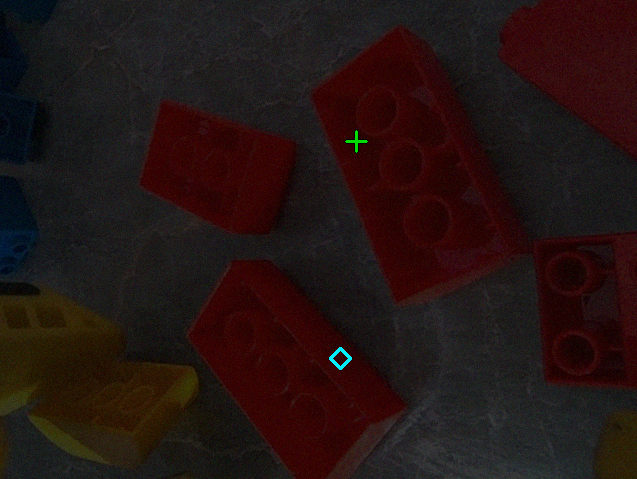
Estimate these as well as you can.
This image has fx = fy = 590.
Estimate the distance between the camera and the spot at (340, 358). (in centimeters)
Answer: 16cm
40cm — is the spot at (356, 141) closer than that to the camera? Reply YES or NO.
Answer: YES
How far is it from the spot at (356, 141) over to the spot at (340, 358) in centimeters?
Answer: 6cm
